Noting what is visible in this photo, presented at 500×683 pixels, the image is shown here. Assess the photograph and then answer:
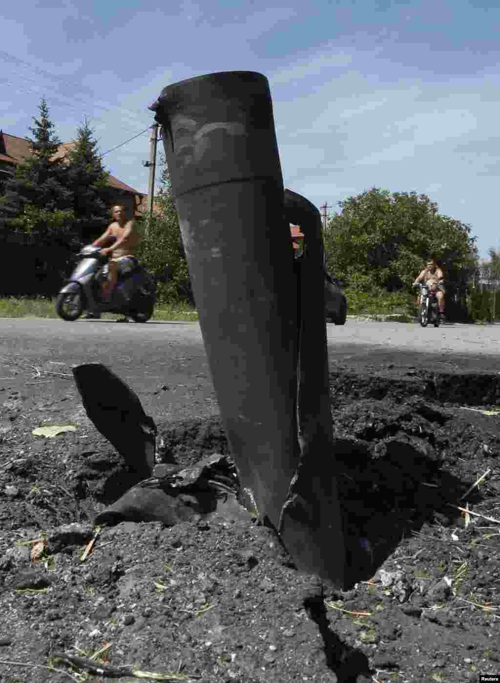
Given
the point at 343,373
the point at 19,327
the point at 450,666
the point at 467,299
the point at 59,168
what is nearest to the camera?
the point at 450,666

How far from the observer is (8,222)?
272 inches

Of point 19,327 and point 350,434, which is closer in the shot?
point 350,434

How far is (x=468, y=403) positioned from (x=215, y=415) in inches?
74.6

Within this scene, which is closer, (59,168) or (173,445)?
(173,445)

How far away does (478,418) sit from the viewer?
3.26m

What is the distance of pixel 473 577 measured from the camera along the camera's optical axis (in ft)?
6.49

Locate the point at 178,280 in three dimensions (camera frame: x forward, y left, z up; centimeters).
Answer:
(472, 51, 44)

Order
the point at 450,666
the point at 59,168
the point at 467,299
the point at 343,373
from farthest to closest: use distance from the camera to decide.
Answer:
the point at 467,299 → the point at 59,168 → the point at 343,373 → the point at 450,666

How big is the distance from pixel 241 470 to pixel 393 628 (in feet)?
1.89

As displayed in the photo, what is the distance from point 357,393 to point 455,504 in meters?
1.36

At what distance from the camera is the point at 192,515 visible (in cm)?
196

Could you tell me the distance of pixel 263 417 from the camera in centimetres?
179

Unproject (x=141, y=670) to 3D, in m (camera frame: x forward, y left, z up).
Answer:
(1.33, 0.22, -0.66)

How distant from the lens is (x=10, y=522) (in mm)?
2096

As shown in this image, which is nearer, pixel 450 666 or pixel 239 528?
pixel 450 666

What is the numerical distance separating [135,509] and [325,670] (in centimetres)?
82

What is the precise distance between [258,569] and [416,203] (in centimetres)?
2815

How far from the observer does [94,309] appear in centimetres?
296

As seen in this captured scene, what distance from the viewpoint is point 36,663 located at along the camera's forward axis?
1.36 meters

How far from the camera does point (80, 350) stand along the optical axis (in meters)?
5.14

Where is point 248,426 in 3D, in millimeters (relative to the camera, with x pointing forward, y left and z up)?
(1820, 3, -235)

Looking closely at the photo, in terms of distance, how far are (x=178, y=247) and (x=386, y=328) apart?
830 centimetres
